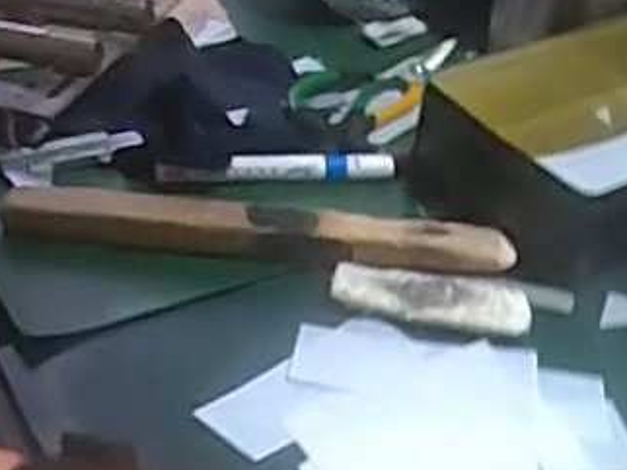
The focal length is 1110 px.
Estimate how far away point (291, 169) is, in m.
0.66
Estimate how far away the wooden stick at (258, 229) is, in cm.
61.1
